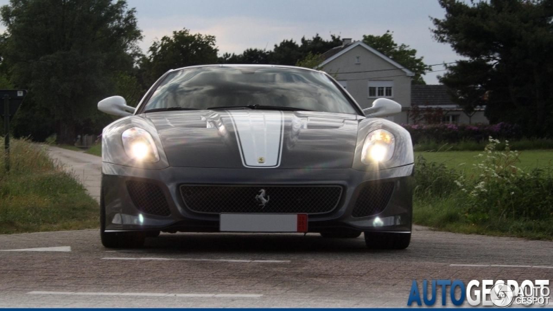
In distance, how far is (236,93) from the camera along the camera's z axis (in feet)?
23.0

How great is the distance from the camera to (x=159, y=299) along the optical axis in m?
4.19

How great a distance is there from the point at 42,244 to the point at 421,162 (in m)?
7.28

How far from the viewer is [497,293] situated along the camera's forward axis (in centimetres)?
442

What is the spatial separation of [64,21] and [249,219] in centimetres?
6773

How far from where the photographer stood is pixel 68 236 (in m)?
7.56

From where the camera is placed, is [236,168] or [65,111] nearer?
[236,168]

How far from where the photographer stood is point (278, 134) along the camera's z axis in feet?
19.6

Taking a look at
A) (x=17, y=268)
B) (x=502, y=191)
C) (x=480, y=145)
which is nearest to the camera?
(x=17, y=268)

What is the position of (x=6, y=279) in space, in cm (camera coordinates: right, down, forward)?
(-156, 72, 488)

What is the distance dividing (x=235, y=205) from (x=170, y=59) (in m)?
68.8

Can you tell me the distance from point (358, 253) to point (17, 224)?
4432 mm

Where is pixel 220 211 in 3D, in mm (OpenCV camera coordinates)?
(-369, 369, 5633)

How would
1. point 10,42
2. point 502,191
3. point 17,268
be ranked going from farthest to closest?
point 10,42 > point 502,191 > point 17,268

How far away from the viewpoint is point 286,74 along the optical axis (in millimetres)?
7395

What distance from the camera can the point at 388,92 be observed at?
7388cm

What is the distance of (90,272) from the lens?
507 cm

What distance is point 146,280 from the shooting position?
4.77m

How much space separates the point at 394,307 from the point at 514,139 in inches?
1807

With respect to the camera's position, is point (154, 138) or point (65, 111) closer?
point (154, 138)

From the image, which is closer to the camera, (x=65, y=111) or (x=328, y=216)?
(x=328, y=216)

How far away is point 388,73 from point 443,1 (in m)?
22.1

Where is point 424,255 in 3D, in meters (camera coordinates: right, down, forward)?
(1.06, 0.71, 6.07)
